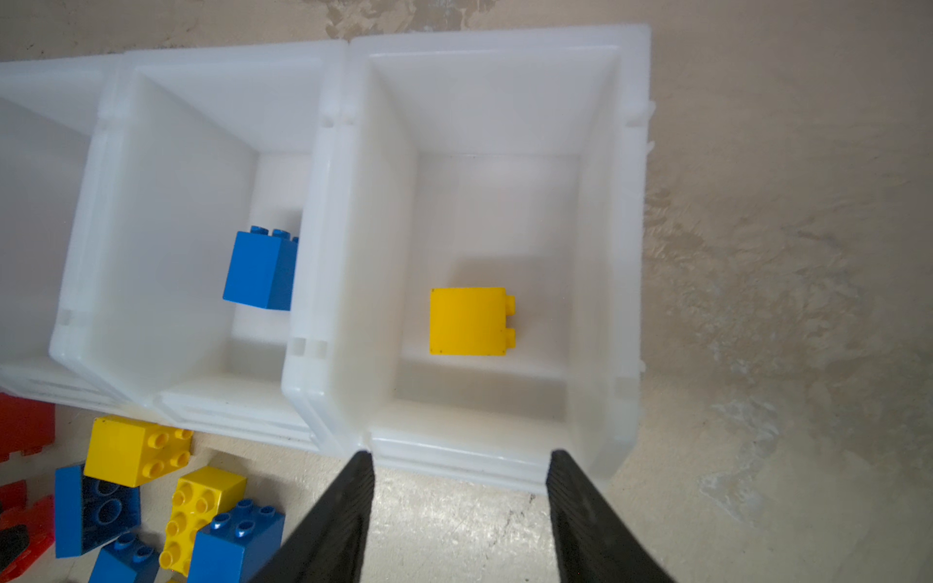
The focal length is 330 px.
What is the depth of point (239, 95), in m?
0.169
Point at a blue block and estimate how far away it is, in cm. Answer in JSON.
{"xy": [237, 543], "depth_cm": 17.8}
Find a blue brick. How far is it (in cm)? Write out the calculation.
Pixel: (260, 276)
Endpoints: (255, 306), (267, 230)
Size in pixels = sqrt((267 - 255)^2 + (306 - 230)^2) = 77 px
Real size: about 4.1 cm
Distance = focal length * real size / size in pixels = 330 * 4.1 / 77 = 17.6 cm
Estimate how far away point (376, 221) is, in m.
0.155
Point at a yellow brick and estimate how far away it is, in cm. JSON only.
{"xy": [137, 450], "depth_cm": 19.4}
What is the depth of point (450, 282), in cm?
19.9
